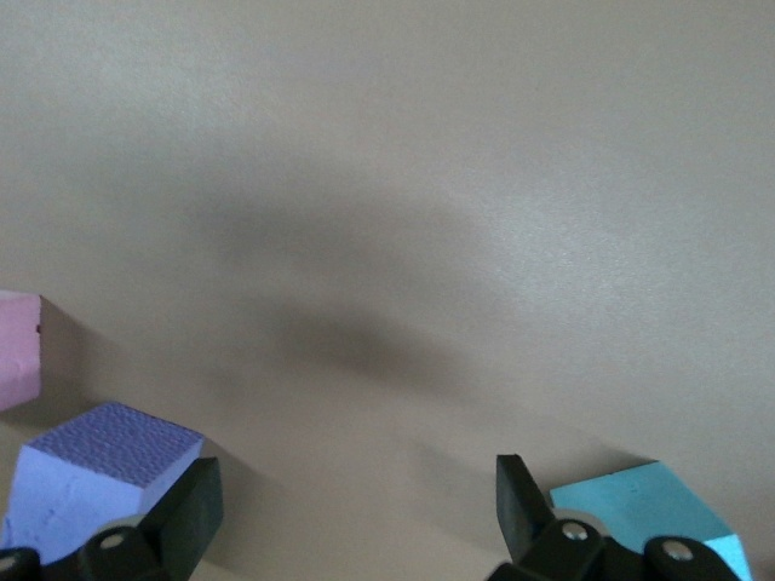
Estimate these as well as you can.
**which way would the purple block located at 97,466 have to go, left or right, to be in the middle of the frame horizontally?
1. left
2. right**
2.

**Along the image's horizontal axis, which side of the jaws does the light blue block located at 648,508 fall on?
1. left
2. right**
2.

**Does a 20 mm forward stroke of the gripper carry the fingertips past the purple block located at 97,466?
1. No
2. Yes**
1.

